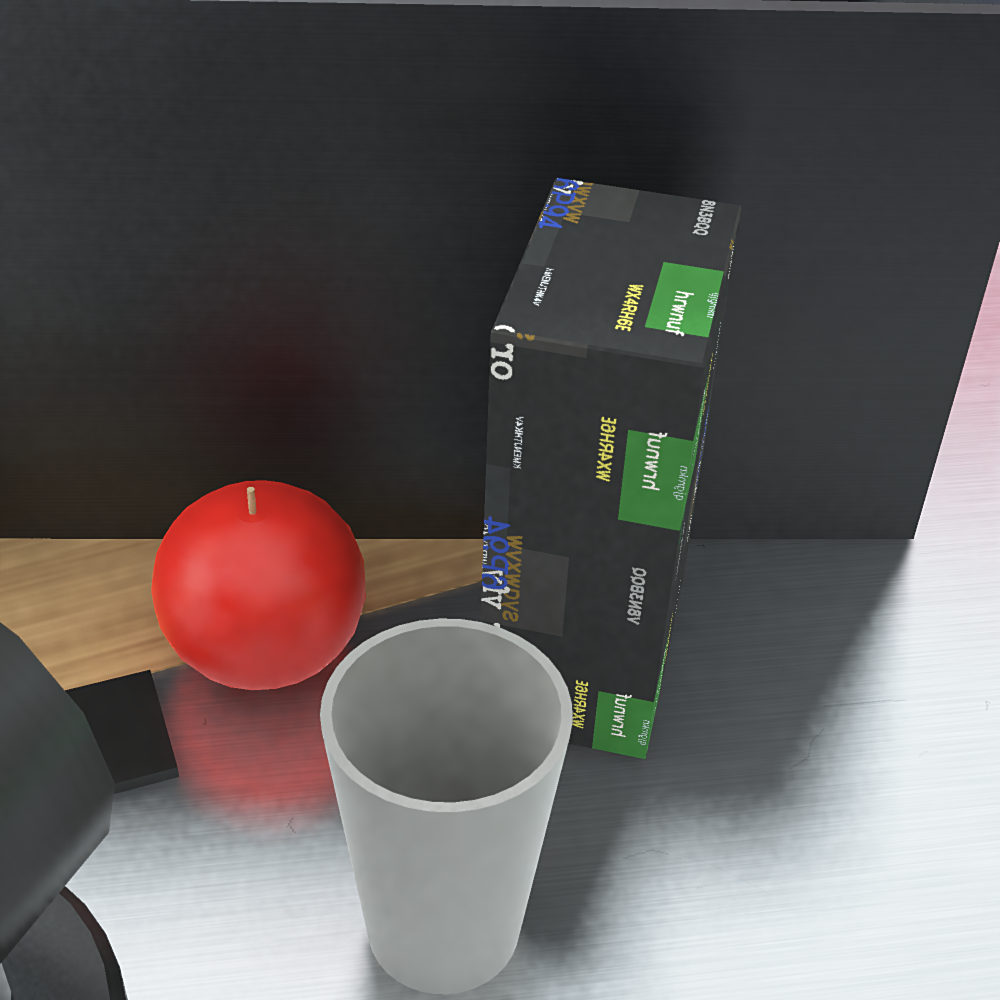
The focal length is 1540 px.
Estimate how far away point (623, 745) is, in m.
0.525
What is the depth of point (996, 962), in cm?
47.4
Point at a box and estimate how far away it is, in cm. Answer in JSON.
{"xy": [603, 440], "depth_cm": 44.1}
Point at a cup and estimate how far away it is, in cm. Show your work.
Position in the image: (445, 746)
Edge pixels: (332, 776), (545, 831)
Apparent size = √((545 - 332)² + (831 - 776)²) = 220 px
Physical size ≈ 6.1 cm
Depth = focal length · physical size / apparent size = 1540 · 6.1 / 220 = 42.7 cm
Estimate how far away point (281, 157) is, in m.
0.494
